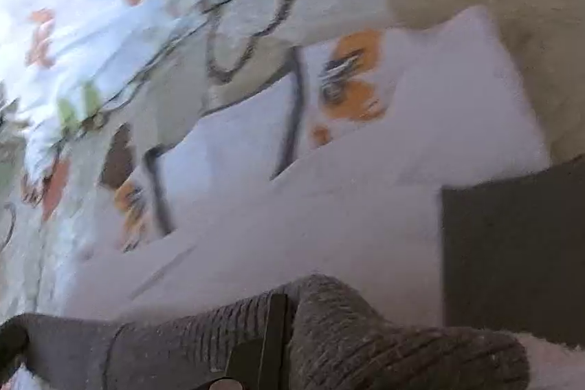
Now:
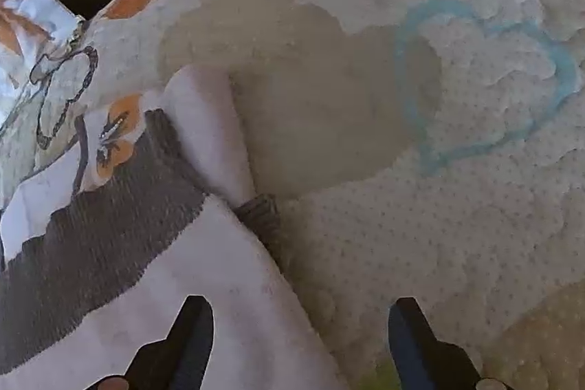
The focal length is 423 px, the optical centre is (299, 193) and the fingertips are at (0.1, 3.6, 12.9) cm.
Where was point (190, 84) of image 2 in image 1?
[481, 26]
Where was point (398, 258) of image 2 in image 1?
out of view
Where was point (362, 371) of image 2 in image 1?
out of view
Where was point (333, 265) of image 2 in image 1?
out of view
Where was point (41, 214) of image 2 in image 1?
[234, 154]
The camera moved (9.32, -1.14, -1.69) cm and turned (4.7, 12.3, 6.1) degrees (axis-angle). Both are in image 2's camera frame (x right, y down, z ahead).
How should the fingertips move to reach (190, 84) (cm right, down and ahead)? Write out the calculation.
Match in image 1: (481, 26)
Lens distortion: too large to triangulate
Depth: about 20.8 cm
Right of the camera: about -5.7 cm
Down from the camera: about -5.6 cm
Offset = (right, down, depth) - fingertips = (-5.7, -5.6, 20.8) - (0.1, 3.6, 12.9) = (-5.8, -9.2, 7.9) cm
Between the fingers? no
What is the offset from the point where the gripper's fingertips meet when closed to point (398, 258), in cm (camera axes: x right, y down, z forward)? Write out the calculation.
Match in image 1: out of view, so can't triangulate
Depth: about 16.0 cm
Right of the camera = (x - centre x) * depth / focal length = (398 - 299) * 16.0 / 423 = 3.7 cm
Down from the camera = (y - centre y) * depth / focal length = (258 - 193) * 16.0 / 423 = 2.5 cm
Offset = (right, down, depth) - fingertips = (3.7, 2.5, 16.0) - (0.1, 3.6, 12.9) = (3.6, -1.1, 3.1) cm
Between the fingers? no
